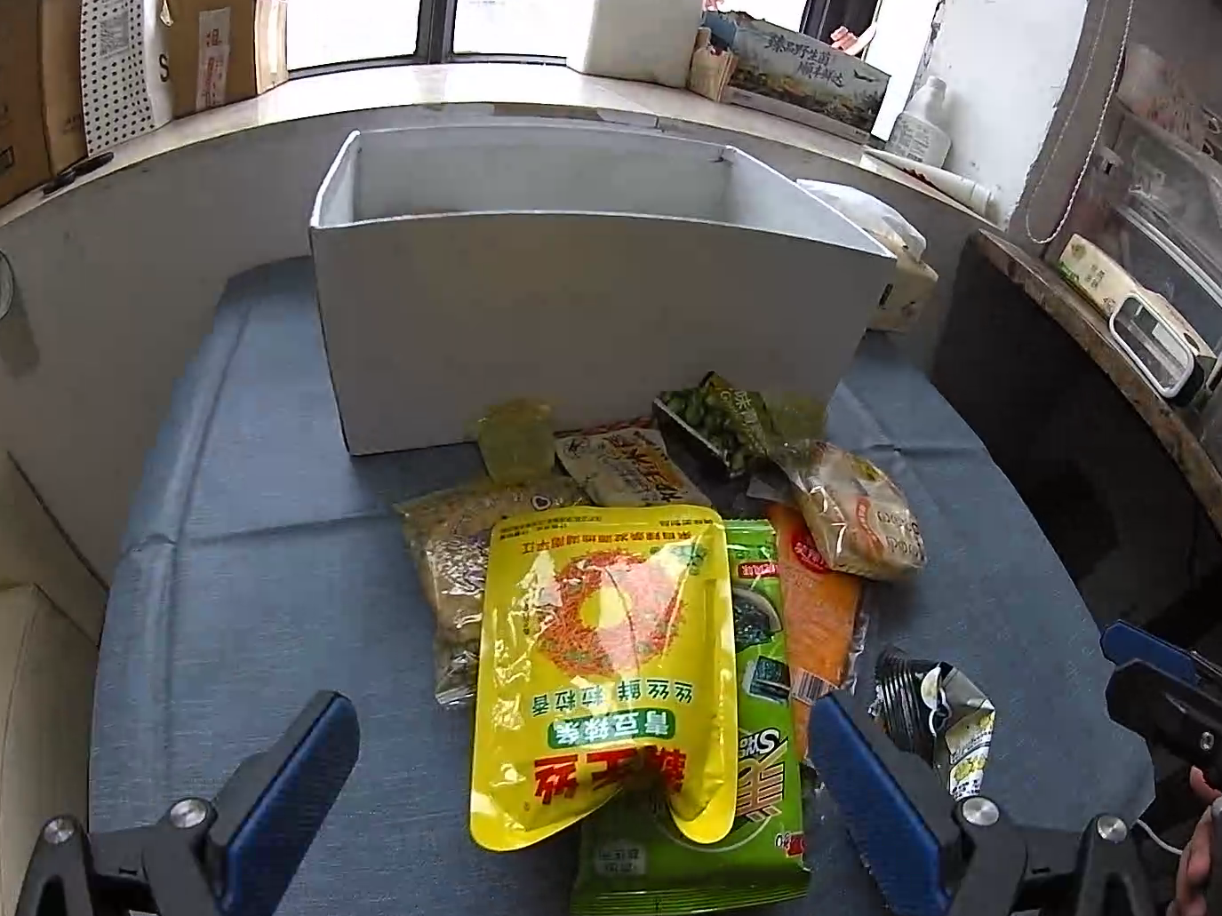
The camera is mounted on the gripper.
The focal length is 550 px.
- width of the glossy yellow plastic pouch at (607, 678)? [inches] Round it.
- approximately 3 in
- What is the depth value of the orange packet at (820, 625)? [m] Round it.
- approximately 0.21 m
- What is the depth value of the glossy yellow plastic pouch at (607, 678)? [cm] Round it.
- approximately 16 cm
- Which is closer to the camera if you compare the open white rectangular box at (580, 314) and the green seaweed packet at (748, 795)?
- the green seaweed packet
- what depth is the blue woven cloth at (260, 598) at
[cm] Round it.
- approximately 20 cm
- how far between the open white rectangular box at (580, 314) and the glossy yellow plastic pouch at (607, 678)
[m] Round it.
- approximately 0.15 m
